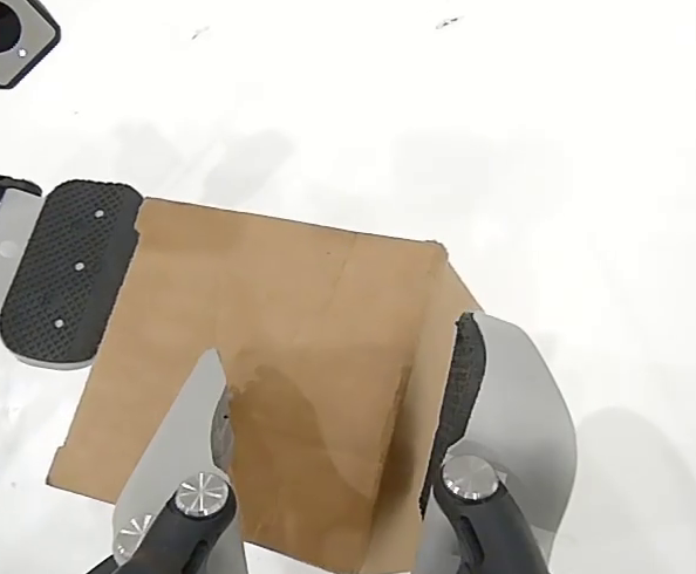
Input: Depth reading at the spot at pixel (257, 289)? (Unit: meters)
Output: 0.134 m
Input: Depth reading at the spot at pixel (284, 212)? (Unit: meters)
Output: 0.278 m
Input: Depth reading at the spot at pixel (660, 531)? (Unit: meters)
Output: 0.154 m
